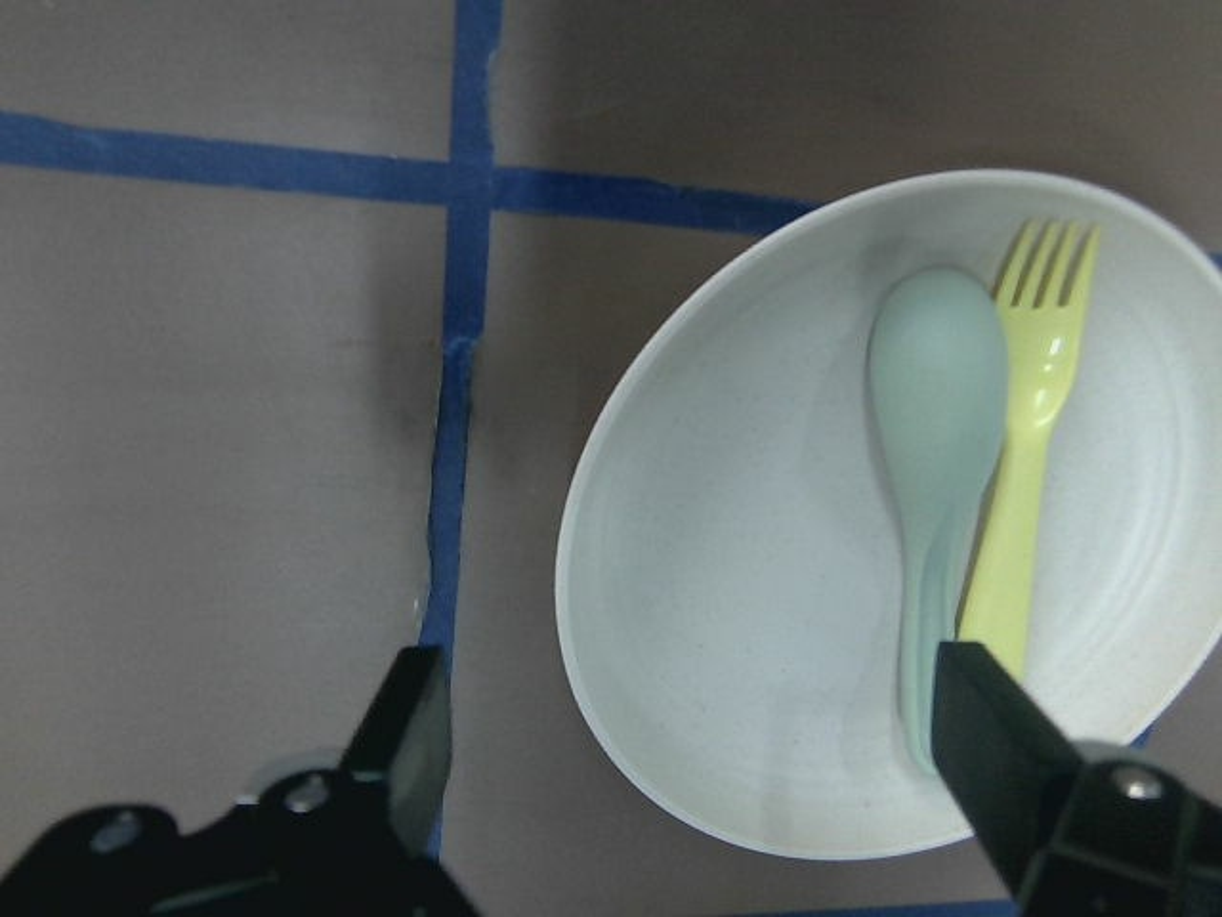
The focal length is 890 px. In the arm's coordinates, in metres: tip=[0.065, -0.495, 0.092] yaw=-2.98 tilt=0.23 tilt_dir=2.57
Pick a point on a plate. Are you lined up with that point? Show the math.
Plate: pixel (728, 558)
Where the gripper would land: (626, 506)
Gap right in the image ≈ 0.031 m
Gap up in the image ≈ -0.024 m
Image right, in the arm's axes = (cos(yaw), sin(yaw)) = (cos(-2.98), sin(-2.98)) = (-0.987, -0.161)
Image up, in the arm's axes = (-sin(yaw), cos(yaw)) = (0.161, -0.987)
Move = gap right * image right + gap up * image up = 0.031 * (-0.987, -0.161) + (-0.024) * (0.161, -0.987) = (-0.034, 0.019) m
Target = tip + move = (0.065, -0.495) + (-0.034, 0.019) = (0.031, -0.476) m
Length of the move = sqrt((-0.034)^2 + 0.019^2) = 0.039 m
Lined up (within 0.02 m)? 0.039 >= 0.02, so no
